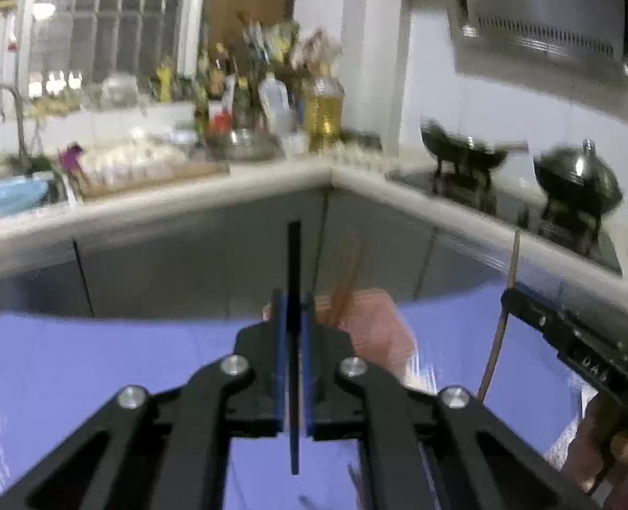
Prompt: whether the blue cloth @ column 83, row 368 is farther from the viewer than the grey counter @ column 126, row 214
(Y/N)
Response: N

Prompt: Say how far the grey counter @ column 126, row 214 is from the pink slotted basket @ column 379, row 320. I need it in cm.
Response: 52.3 centimetres

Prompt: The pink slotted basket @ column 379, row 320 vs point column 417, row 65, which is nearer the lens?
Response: The pink slotted basket @ column 379, row 320

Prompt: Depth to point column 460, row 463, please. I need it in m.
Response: 0.052 metres

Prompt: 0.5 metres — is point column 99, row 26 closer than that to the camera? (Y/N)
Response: N

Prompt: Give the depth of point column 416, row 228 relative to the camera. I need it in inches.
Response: 34.3 inches

